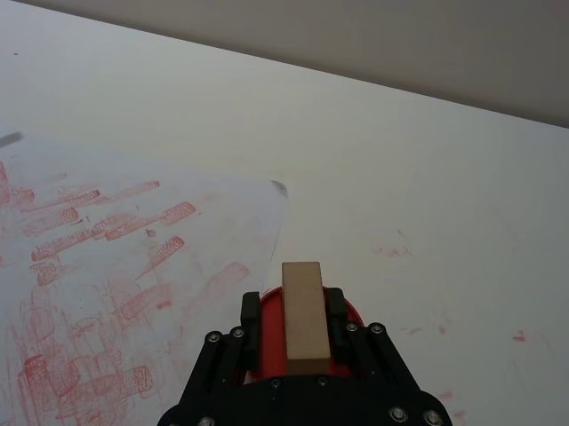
How far off is pixel <479, 35> from whoever took this picture in inches? -> 10.9 inches
Pixel <493, 61> — depth in inches? -> 11.3 inches
the depth at pixel <134, 383> in inches? -> 6.8 inches
Tell me the depth offset from pixel <288, 404> to pixel <389, 198>. (Unit: inches) -> 5.8 inches
Relative to the camera, is pixel <29, 210> nearer than pixel <180, 366>? -> no
